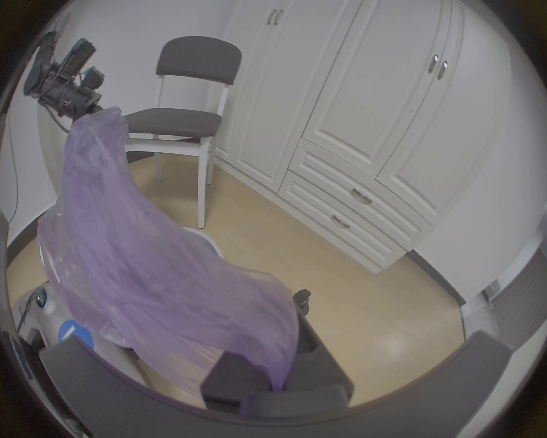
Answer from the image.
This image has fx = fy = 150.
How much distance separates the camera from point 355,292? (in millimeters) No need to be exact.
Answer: It's about 651 millimetres away.
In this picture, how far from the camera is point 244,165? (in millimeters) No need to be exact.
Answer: Roughly 935 millimetres.
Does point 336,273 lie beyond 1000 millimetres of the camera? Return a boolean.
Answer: False
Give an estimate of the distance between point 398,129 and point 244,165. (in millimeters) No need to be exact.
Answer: Best guess: 867 millimetres.
